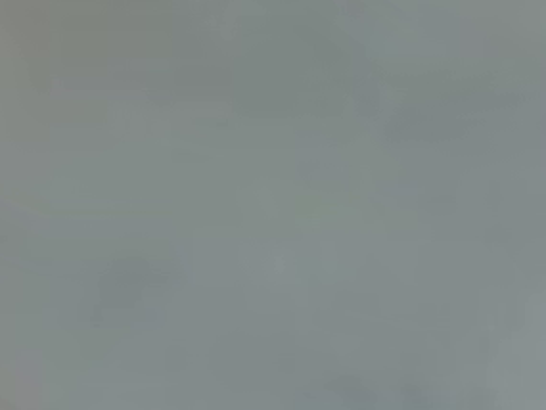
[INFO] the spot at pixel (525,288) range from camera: 17 in
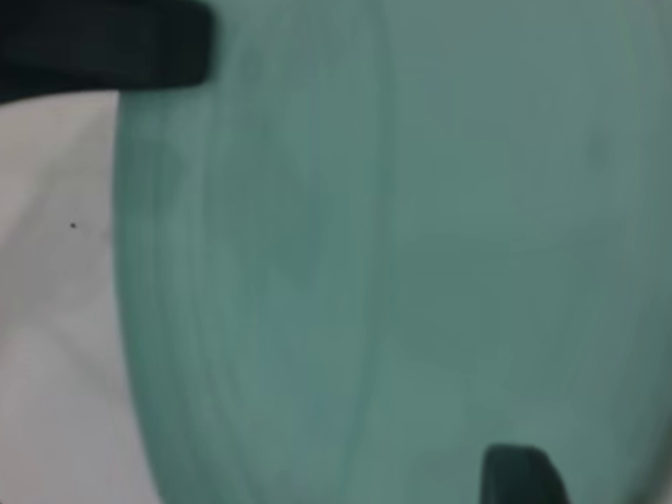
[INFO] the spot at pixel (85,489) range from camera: 17 in
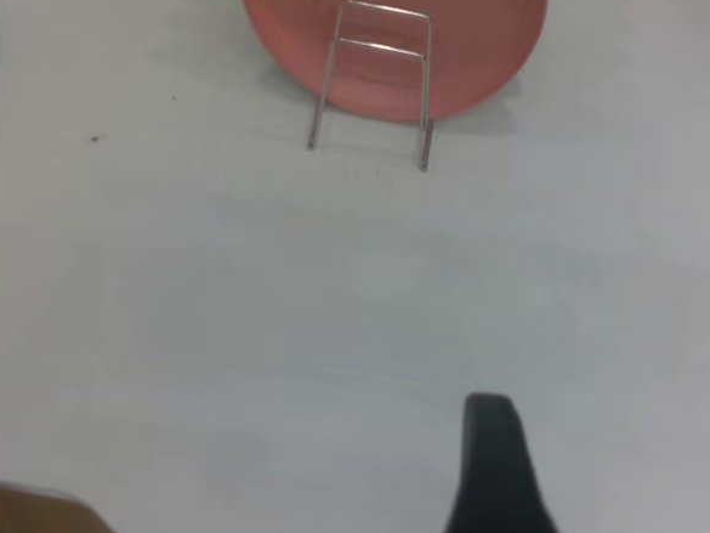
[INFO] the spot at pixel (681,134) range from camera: 22 in
